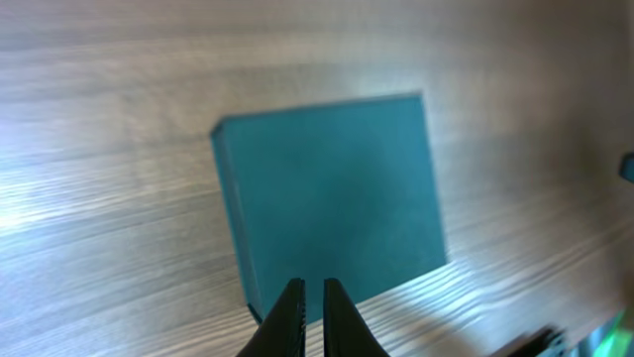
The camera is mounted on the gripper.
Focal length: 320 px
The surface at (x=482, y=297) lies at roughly 18.7 inches from the camera.
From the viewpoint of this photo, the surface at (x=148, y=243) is 11.6 inches away.
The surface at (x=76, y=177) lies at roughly 10.7 inches from the camera.
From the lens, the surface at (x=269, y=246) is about 10.2 inches away.
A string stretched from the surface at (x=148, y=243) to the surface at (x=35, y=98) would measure 5.9 inches.
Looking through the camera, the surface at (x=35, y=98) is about 10.3 inches away.
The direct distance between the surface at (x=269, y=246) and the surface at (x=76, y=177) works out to 7.0 inches.
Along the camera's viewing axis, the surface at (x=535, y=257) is 20.8 inches out.
